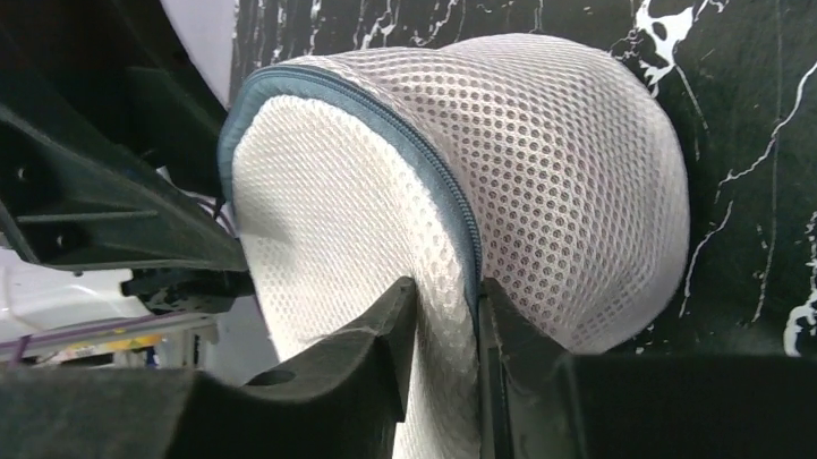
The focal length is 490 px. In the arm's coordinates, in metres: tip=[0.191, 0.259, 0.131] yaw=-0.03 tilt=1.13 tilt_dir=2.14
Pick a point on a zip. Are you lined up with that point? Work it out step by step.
Zip: at (323, 78)
Where the gripper would land if lowered vertically: (646, 260)
Offset right in the image: about -0.016 m
Offset up in the image: about 0.061 m
Image right, in the arm's axes = (cos(yaw), sin(yaw)) = (cos(-0.03), sin(-0.03)) = (1.000, -0.030)
Image up, in the arm's axes = (-sin(yaw), cos(yaw)) = (0.030, 1.000)
Move = offset right * image right + offset up * image up = -0.016 * (1.000, -0.030) + 0.061 * (0.030, 1.000) = (-0.014, 0.061) m
Goal = tip + move = (0.191, 0.259) + (-0.014, 0.061) = (0.177, 0.320) m
Distance to move = sqrt((-0.014)^2 + 0.061^2) = 0.063 m
Lined up (within 0.02 m)? 0.063 >= 0.02, so no
